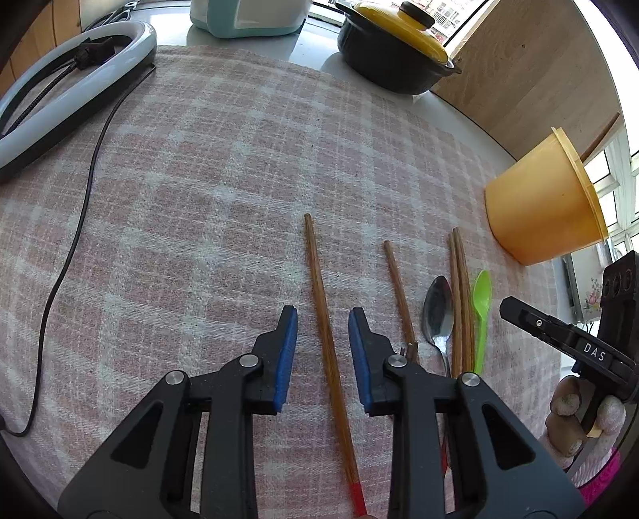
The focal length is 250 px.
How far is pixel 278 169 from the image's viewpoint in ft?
0.51

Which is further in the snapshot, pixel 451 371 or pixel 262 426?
pixel 451 371

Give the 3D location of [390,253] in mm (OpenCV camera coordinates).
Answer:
(48, 1, 164)

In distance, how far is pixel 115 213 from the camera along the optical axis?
10.6cm

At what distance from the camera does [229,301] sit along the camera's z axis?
12.0cm

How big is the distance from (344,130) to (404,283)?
0.14 metres

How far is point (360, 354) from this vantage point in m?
0.08

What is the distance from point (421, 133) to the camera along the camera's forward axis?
0.24 m

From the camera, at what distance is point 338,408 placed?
0.389 feet

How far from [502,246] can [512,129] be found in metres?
0.33

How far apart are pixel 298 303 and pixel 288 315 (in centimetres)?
2.3

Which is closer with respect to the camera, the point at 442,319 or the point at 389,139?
the point at 442,319

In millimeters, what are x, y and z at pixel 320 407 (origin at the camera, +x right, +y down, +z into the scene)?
(0, 86, 117)

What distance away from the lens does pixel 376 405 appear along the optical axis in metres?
0.06

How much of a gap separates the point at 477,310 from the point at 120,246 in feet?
0.86

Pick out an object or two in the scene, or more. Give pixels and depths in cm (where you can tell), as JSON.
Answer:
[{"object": "pink plaid cloth", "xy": [199, 191], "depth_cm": 13.1}, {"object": "lone red-tipped chopstick", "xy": [326, 331], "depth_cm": 13.1}, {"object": "ring light", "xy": [60, 92]}, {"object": "metal spoon", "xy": [437, 311], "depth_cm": 16.1}, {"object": "yellow lid", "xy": [399, 27]}, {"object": "green spoon", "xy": [481, 307], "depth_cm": 17.9}]

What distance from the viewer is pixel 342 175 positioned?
175 millimetres

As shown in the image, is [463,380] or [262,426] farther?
[262,426]
